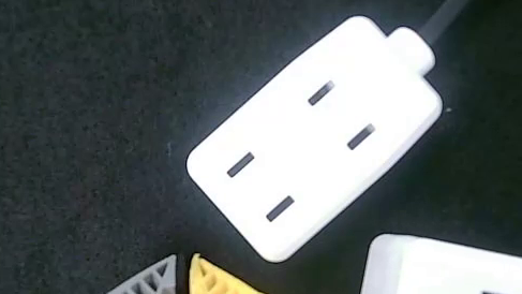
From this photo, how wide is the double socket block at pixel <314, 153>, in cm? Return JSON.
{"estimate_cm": 2.9}
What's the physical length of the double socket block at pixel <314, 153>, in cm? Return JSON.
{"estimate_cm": 5.5}
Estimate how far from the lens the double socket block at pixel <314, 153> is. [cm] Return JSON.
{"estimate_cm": 9.7}
